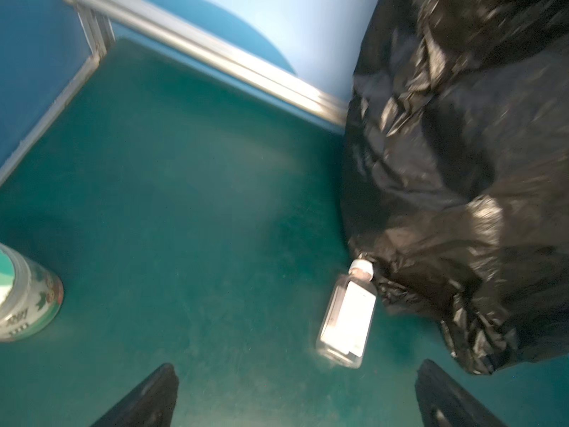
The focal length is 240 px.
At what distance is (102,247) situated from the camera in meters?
0.33

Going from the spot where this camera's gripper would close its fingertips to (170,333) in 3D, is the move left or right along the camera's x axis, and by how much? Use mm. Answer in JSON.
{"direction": "left", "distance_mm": 152}

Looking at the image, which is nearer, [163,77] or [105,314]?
[105,314]

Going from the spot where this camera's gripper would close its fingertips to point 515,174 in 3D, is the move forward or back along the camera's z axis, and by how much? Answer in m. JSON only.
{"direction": "forward", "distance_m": 0.091}

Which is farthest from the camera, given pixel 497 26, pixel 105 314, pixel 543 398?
pixel 543 398

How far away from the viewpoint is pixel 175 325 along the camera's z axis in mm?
316

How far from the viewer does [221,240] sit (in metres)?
0.38

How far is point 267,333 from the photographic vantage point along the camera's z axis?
13.52 inches

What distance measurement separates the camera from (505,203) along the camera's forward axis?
7.81 inches

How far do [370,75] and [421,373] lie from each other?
297 mm

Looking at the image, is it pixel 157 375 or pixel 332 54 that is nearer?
pixel 157 375

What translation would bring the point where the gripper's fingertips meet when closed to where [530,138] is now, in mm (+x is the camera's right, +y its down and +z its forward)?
(179, -109, 81)

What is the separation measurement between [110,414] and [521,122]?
0.911 ft

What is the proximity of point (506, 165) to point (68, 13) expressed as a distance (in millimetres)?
622

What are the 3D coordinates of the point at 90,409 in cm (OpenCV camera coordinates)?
(-21.5, 20.2, 26.0)

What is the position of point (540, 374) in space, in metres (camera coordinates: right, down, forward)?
(0.550, 0.321, 0.460)

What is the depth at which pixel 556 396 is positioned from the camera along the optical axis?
450mm

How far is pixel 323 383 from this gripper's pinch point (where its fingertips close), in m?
0.31

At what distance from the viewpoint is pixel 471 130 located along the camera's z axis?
0.660 feet

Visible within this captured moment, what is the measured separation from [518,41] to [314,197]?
31.9cm

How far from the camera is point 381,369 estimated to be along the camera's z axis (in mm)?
368

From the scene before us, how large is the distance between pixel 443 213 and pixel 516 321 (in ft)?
0.72

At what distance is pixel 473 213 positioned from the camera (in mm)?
216

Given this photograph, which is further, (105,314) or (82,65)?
(82,65)

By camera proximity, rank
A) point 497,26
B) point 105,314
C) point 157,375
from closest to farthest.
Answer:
point 157,375 → point 497,26 → point 105,314

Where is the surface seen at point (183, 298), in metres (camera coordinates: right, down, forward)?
(-0.140, 0.111, 0.332)

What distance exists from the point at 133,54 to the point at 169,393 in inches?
22.49
